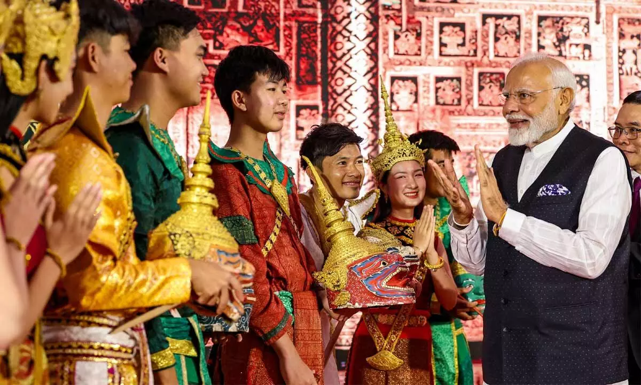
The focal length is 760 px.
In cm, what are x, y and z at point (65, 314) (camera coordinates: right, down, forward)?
(-56, 27, 167)

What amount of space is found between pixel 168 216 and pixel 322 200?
3.00 ft

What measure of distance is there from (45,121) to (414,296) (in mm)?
1568

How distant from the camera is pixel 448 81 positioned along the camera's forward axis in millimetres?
5875

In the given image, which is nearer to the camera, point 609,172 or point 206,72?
point 206,72

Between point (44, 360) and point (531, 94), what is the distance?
7.51 ft

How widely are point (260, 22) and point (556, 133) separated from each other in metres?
3.14

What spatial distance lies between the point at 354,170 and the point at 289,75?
0.74 m

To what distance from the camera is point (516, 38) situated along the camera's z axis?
5.93 m

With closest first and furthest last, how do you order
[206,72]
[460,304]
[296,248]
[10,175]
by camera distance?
[10,175], [206,72], [296,248], [460,304]

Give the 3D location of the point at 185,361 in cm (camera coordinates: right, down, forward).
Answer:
(-38, 48, 216)

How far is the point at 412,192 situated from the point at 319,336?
1100 mm

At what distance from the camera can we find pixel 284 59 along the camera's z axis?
574 cm

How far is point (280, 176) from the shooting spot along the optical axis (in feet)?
9.55

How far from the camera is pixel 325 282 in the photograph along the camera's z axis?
2.68 m

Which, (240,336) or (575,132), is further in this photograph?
(575,132)

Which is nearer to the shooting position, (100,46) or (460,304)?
(100,46)

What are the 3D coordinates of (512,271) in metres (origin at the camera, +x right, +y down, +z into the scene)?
(0.75, 0.31, 2.97)

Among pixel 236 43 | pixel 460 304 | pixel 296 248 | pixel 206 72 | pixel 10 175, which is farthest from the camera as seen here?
pixel 236 43

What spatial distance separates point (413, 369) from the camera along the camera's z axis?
350 cm

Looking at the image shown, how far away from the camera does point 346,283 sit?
2646 millimetres

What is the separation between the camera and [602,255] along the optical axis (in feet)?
9.28

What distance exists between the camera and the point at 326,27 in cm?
576
